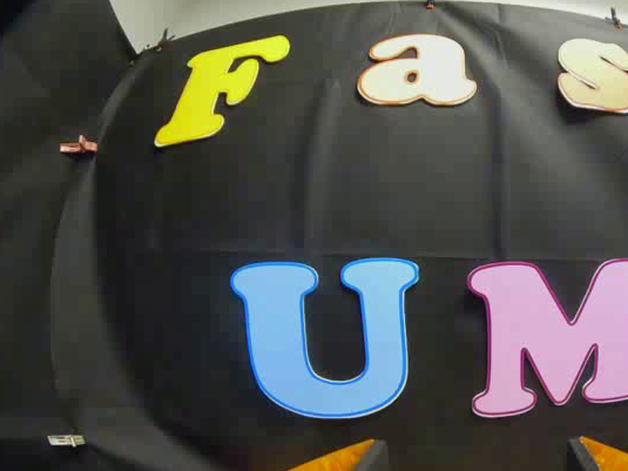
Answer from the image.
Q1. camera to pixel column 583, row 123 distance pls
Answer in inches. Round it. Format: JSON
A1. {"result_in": 22}

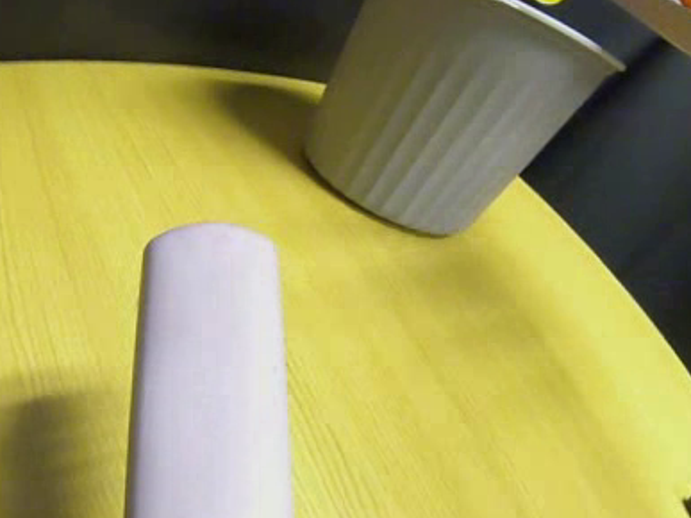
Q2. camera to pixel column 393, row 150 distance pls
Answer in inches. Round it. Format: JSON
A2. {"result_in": 15}

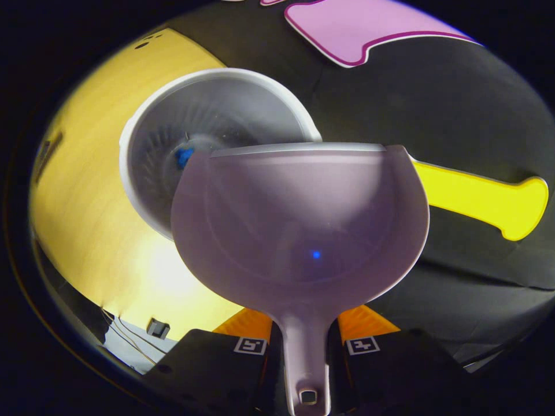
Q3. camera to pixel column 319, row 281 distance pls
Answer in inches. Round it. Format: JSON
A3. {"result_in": 6}

